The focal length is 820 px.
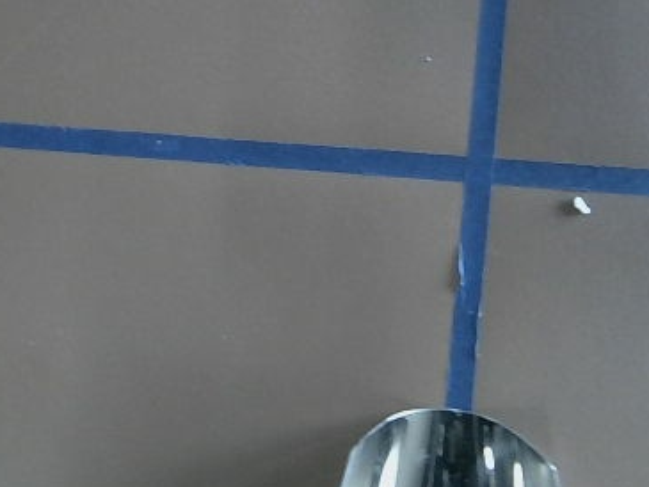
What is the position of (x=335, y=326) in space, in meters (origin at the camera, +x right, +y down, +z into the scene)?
(0.004, 0.031, 0.309)

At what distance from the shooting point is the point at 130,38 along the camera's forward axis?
0.324m

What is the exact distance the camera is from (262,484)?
1.011 ft

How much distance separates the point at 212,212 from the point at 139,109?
0.165 ft

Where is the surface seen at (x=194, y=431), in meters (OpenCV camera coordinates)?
(-0.049, 0.070, 0.312)

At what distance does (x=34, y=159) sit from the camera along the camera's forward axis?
1.067ft

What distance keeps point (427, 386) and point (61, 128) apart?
0.173 m

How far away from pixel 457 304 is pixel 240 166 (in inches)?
3.85

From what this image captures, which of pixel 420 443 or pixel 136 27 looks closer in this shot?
pixel 420 443

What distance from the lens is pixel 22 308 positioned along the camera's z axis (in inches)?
12.68

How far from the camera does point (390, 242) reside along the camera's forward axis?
0.309 meters

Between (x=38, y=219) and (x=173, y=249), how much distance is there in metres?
0.055

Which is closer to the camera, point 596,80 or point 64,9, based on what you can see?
point 596,80

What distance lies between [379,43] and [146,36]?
0.301 ft

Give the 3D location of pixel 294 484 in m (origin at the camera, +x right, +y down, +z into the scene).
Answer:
(-0.011, 0.089, 0.307)

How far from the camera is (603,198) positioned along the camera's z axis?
0.302 metres

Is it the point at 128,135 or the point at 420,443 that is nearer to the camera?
the point at 420,443

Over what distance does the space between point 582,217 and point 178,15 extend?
6.85 inches

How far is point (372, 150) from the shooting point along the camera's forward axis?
0.312 m

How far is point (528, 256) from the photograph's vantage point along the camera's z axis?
0.304m

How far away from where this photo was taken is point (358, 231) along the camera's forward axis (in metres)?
0.311
